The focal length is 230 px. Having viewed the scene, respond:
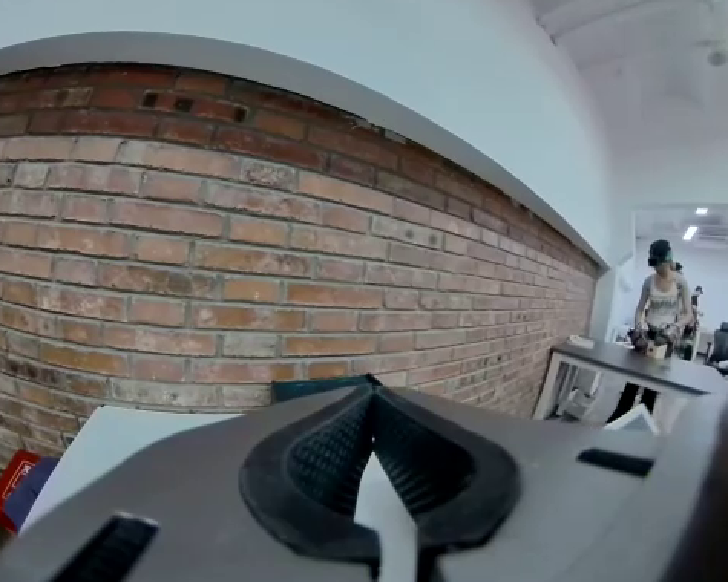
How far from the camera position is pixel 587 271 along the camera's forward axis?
5.099 feet

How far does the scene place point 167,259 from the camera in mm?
363

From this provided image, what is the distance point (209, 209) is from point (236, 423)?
446 mm

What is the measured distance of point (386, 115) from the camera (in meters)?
0.42

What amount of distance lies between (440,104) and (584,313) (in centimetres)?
233.1

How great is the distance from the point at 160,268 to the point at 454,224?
754mm

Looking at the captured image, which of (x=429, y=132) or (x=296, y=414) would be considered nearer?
(x=296, y=414)

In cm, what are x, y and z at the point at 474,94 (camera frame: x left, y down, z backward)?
(-29.5, -52.6, -45.9)

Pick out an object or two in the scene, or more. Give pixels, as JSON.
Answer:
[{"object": "person", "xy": [664, 297]}]

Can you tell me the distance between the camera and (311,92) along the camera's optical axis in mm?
366

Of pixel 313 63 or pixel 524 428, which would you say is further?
pixel 313 63

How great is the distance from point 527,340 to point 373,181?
111.7cm

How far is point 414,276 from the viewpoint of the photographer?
2.047 feet

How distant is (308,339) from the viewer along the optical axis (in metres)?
0.51

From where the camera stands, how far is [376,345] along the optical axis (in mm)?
600

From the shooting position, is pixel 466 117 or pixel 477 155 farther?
pixel 477 155

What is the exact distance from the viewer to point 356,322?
1.842 feet

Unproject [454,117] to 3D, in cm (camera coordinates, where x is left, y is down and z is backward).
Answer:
(-21.2, -40.8, -43.7)
